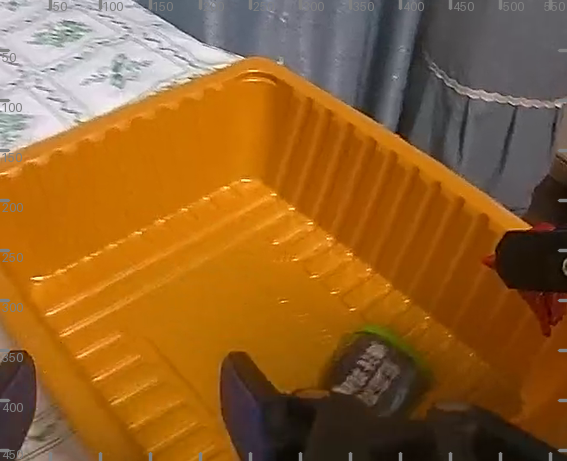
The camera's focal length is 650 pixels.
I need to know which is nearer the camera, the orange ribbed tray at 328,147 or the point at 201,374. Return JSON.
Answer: {"value": "point at 201,374"}
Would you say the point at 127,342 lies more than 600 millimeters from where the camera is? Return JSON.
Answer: {"value": false}
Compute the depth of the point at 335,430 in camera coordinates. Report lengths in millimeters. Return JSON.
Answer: {"value_mm": 93}
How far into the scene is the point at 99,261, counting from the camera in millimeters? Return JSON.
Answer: {"value_mm": 338}
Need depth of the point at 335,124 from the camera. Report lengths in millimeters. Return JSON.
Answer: {"value_mm": 354}
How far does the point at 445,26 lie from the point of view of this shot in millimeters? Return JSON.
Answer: {"value_mm": 1300}
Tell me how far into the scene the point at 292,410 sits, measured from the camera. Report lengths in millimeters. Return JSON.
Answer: {"value_mm": 105}
